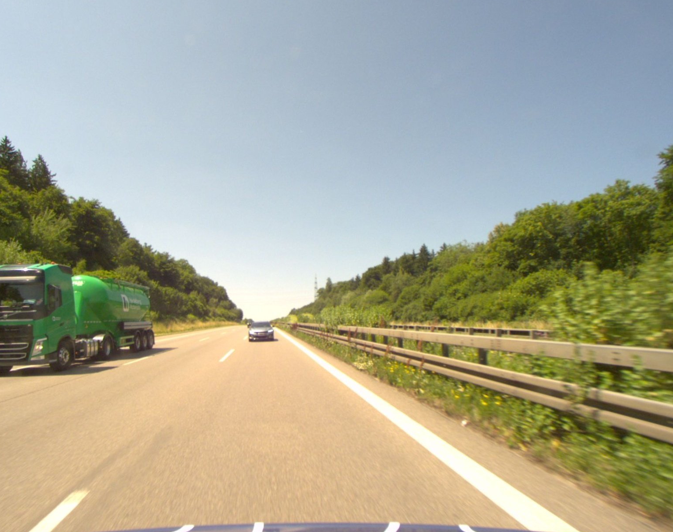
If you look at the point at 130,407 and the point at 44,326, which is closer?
the point at 130,407

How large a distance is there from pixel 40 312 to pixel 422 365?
11341 mm

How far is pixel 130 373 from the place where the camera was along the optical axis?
12258 millimetres

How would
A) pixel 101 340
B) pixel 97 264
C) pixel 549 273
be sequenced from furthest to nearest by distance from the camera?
pixel 97 264 → pixel 549 273 → pixel 101 340

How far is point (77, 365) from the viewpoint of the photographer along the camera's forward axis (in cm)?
1434

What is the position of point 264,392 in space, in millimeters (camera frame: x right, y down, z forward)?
(-1679, 2877, 8656)

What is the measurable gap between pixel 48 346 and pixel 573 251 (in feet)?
208

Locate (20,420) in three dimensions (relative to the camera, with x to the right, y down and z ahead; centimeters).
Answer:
(-566, 273, 594)

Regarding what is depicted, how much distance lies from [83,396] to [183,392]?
7.91 feet

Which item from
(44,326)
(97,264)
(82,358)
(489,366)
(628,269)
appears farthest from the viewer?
(97,264)

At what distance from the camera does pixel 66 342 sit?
1257cm

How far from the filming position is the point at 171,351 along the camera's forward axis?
2098 cm

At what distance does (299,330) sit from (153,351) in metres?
15.0

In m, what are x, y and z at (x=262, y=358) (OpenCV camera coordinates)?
(-3.12, 3.80, 15.70)

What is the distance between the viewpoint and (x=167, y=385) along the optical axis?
957 centimetres

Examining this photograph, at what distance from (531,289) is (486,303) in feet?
22.6

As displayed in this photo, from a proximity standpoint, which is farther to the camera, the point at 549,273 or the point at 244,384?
the point at 549,273

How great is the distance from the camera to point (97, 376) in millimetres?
11183

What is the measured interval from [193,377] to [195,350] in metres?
11.3

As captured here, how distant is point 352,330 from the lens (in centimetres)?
1539

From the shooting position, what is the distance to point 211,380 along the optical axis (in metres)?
10.4

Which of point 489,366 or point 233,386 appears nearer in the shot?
point 489,366

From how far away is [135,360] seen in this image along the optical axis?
16.0 meters
